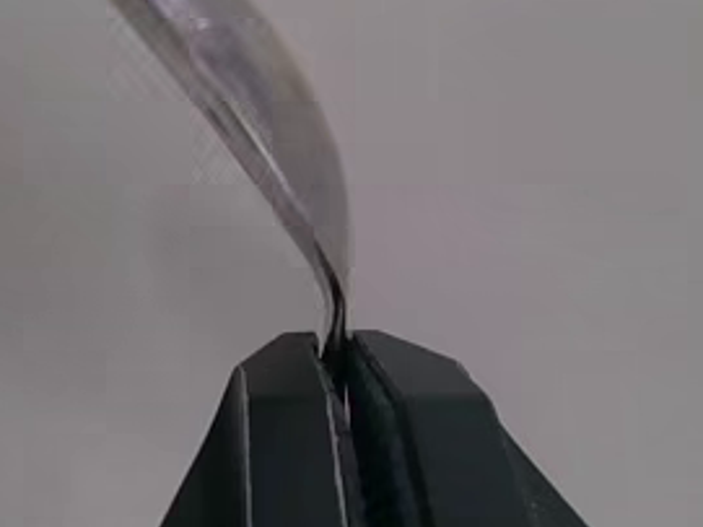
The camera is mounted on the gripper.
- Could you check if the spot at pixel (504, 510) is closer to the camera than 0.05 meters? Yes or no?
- No.
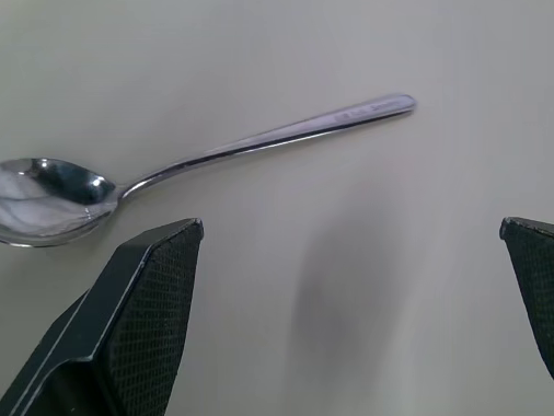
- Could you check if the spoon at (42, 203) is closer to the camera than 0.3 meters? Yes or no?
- Yes.
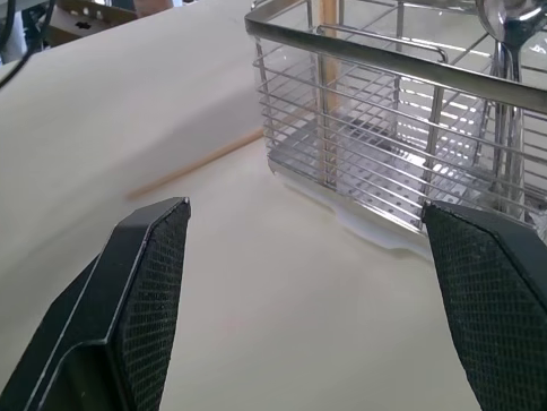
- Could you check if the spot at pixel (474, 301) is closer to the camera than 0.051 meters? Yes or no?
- No.
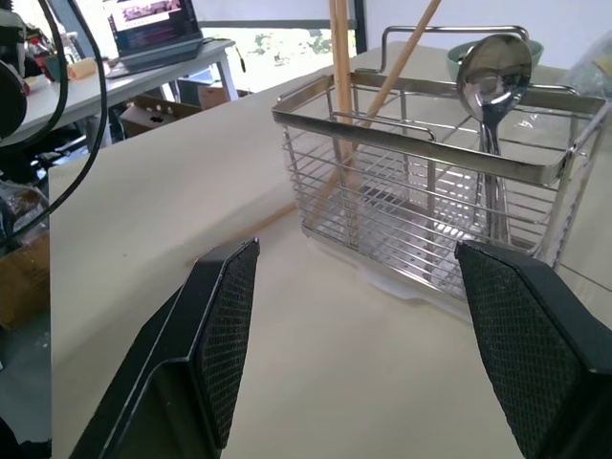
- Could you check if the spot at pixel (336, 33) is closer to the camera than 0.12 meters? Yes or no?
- No.
